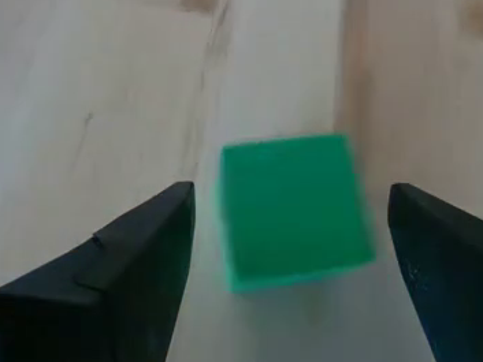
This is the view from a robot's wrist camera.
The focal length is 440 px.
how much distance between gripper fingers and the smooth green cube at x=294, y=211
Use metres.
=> 0.011 metres
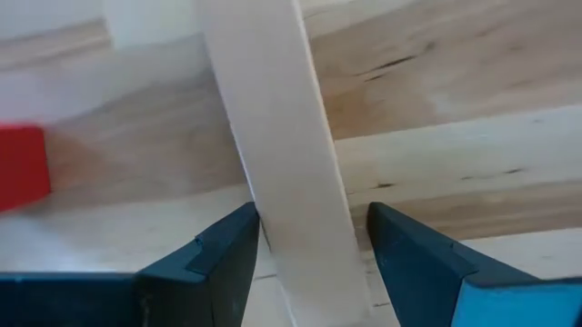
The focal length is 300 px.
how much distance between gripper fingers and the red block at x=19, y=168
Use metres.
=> 0.112 metres
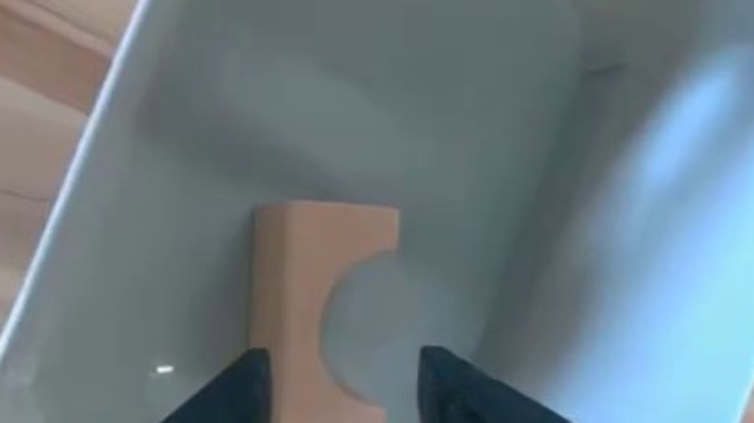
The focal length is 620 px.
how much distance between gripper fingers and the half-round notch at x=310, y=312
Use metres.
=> 0.045 metres
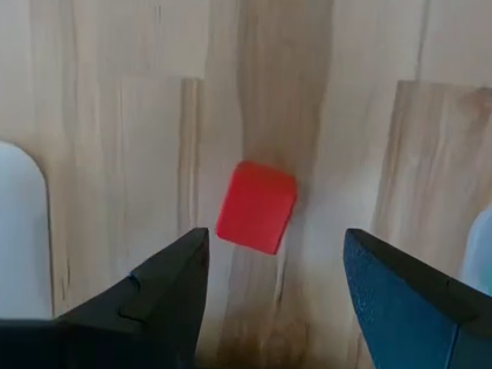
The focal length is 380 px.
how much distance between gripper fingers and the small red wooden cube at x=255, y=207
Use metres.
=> 0.058 metres
